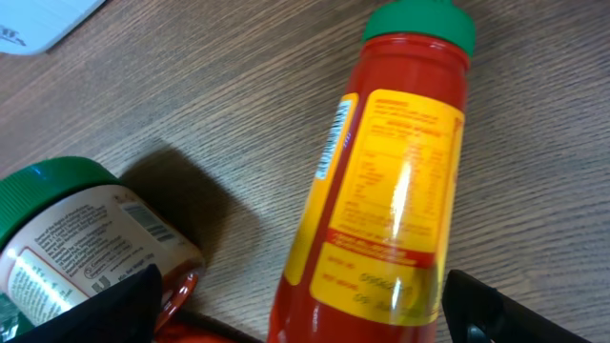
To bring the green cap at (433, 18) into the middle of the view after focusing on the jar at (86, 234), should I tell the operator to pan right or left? right
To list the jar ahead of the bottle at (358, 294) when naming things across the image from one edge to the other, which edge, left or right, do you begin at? left
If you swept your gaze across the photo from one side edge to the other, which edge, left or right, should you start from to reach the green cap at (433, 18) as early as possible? right
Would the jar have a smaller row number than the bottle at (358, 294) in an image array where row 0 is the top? yes
